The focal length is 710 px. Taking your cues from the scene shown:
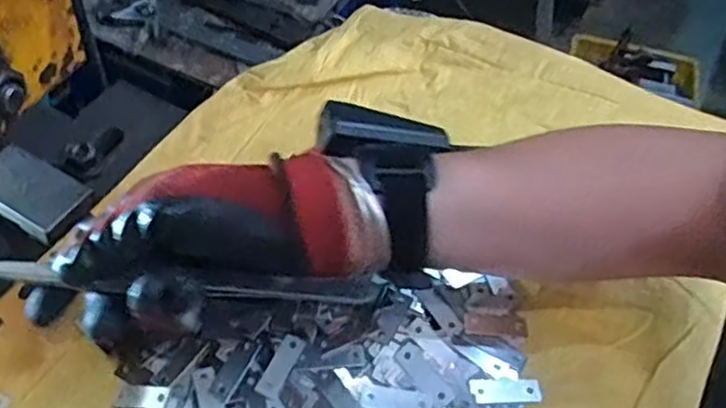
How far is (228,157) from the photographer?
0.465m

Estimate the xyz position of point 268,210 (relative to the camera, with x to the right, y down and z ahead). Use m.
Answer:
(-0.043, 0.003, 0.320)

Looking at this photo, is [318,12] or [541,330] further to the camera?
[318,12]

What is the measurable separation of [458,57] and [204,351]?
0.924 ft

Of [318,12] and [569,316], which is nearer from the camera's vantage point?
[569,316]

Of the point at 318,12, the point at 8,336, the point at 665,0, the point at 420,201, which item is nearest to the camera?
the point at 420,201

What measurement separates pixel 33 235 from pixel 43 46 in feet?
0.572

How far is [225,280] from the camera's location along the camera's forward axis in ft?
1.108

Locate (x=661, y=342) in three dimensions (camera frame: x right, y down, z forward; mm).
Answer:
(161, 74, 405)

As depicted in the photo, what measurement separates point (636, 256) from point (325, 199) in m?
0.150

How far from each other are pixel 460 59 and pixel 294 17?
410 mm

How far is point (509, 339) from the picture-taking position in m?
0.399

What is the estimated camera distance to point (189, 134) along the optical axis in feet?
1.538

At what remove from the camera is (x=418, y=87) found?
0.506m

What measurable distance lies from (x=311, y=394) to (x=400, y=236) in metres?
0.093

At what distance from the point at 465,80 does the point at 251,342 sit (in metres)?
0.244

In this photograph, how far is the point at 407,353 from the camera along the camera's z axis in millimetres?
375

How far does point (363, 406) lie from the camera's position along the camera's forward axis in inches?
14.14

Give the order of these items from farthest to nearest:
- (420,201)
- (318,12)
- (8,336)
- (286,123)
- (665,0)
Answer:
1. (665,0)
2. (318,12)
3. (286,123)
4. (8,336)
5. (420,201)

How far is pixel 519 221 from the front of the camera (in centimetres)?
34.0

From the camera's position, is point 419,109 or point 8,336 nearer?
point 8,336

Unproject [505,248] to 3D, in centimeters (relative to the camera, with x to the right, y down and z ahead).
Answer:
(6.7, 2.1, 34.5)

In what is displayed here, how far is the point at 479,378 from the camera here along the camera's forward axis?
0.383 metres
